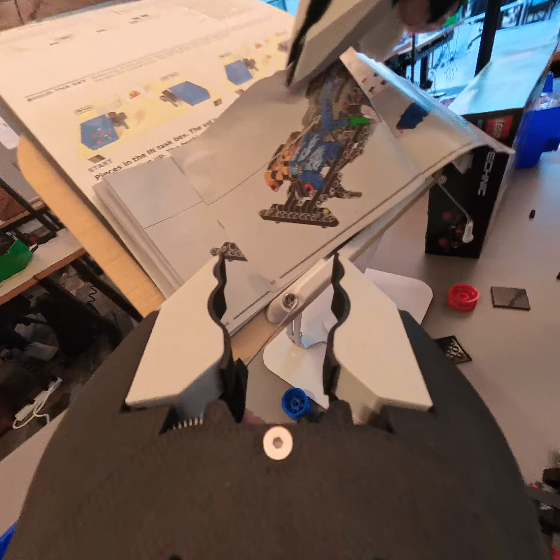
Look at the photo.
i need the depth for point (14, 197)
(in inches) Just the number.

86.4

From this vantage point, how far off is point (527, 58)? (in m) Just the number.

0.317

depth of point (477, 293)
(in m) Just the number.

0.289

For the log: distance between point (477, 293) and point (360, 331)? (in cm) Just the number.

29.9

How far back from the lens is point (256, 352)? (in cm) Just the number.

16.5

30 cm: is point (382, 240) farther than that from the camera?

Yep

